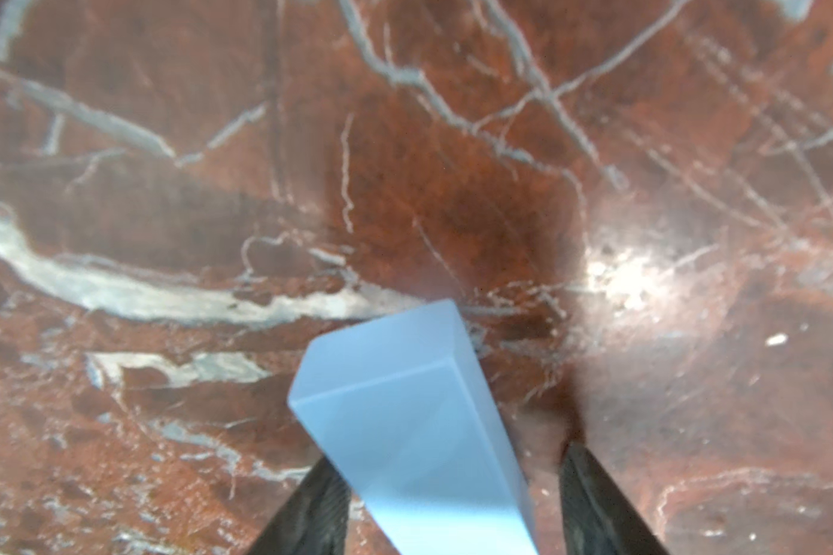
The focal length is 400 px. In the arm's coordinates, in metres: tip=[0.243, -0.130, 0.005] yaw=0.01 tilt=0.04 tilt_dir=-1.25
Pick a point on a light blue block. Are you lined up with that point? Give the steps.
Light blue block: pixel (388, 398)
Spot straight below the gripper: (457, 469)
Error right in the image ≈ -0.012 m
Error up in the image ≈ 0.039 m
Image right, in the arm's axes = (cos(yaw), sin(yaw)) = (cos(0.01), sin(0.01)) = (1.000, 0.010)
Image up, in the arm's axes = (-sin(yaw), cos(yaw)) = (-0.010, 1.000)
Move = error right × image right + error up × image up = -0.012 × (1.000, 0.010) + 0.039 × (-0.010, 1.000) = (-0.012, 0.039) m
Goal = tip + move = (0.243, -0.130) + (-0.012, 0.039) = (0.231, -0.091) m
Distance to move = √((-0.012)² + 0.039²) = 0.041 m
Lined up (within 0.02 m)? 0.041 ≥ 0.02, so no
